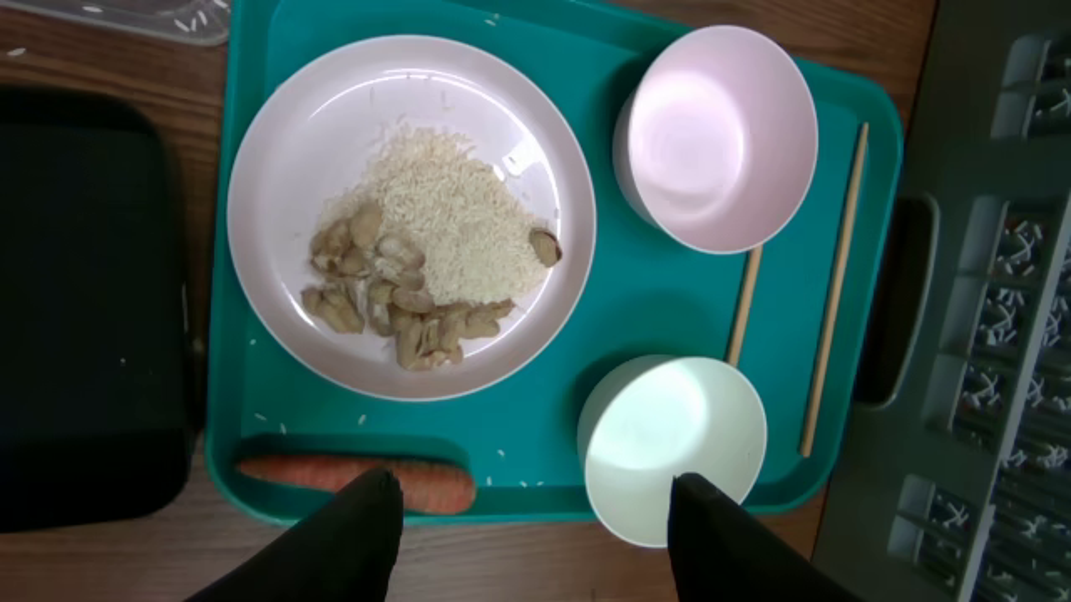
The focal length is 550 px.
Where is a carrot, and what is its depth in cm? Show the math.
Pixel: (437, 484)
Edges: (238, 463), (474, 493)
Apparent size = √((474 − 238)² + (493 − 463)²) = 238 px
True size ≈ 12.6 cm
Distance from the camera = focal length × true size ÷ apparent size = 550 × 12.6 ÷ 238 = 29.1 cm
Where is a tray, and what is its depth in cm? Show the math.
Pixel: (656, 308)
Edges: (215, 261), (743, 261)
Apparent size = 743 − 215 = 528 px
True size ≈ 30.9 cm
Distance from the camera = focal length × true size ÷ apparent size = 550 × 30.9 ÷ 528 = 32.2 cm
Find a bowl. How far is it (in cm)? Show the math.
Pixel: (715, 134)
Edges: (640, 85), (806, 195)
Apparent size = √((806 − 640)² + (195 − 85)²) = 199 px
True size ≈ 11.4 cm
Distance from the camera = focal length × true size ÷ apparent size = 550 × 11.4 ÷ 199 = 31.5 cm
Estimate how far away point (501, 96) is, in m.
0.287
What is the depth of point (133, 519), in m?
0.283
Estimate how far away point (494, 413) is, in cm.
32.9
